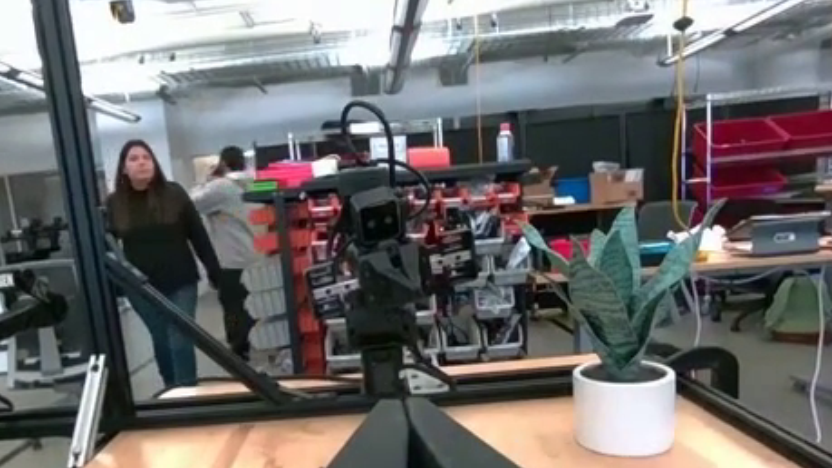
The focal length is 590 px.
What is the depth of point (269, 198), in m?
2.60
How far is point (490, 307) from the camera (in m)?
2.22
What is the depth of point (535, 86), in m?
4.53
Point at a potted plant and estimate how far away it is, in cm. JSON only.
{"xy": [624, 383], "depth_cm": 58.8}
